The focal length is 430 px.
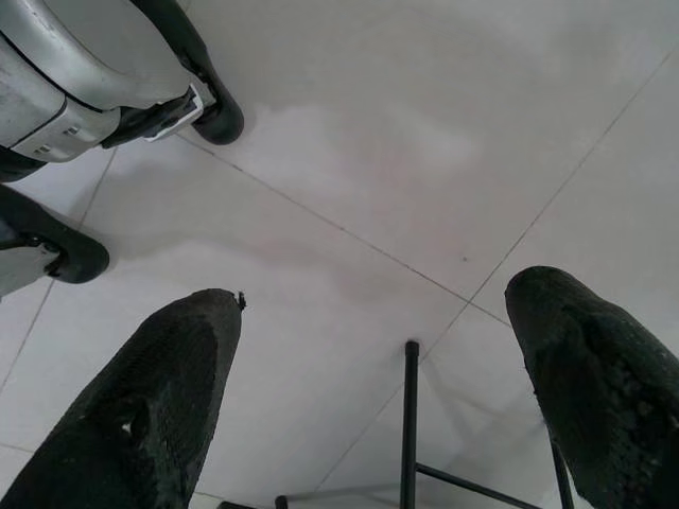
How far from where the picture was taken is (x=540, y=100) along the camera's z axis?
0.623 metres

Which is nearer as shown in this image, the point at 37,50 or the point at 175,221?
the point at 37,50

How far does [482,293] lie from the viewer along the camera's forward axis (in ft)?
2.400

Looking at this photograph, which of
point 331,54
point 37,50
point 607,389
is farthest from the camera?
point 331,54

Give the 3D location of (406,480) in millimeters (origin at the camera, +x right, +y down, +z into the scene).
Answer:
(95, 324, 593)

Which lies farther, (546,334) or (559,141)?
(559,141)

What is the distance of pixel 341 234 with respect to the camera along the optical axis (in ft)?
2.094

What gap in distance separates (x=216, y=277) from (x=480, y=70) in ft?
1.553

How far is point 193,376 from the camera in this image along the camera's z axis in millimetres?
74

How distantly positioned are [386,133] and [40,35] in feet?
1.481

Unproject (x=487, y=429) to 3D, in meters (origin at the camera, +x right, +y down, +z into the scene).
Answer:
(0.308, 0.377, 0.883)

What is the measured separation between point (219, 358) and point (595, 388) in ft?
0.222

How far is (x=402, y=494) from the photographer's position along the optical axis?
1.928ft

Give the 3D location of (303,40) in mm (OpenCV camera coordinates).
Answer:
(-44, -259, 533)

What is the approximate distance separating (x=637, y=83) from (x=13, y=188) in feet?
2.907

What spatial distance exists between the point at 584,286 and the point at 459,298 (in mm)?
663

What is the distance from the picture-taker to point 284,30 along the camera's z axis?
524 millimetres

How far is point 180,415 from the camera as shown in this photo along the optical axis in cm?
7.0

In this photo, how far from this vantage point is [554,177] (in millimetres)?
675

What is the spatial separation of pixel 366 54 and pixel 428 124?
5.02 inches

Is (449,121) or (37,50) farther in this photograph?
(449,121)

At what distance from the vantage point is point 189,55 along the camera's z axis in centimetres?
45.9

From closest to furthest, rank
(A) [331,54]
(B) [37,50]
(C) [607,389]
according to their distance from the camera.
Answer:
1. (C) [607,389]
2. (B) [37,50]
3. (A) [331,54]
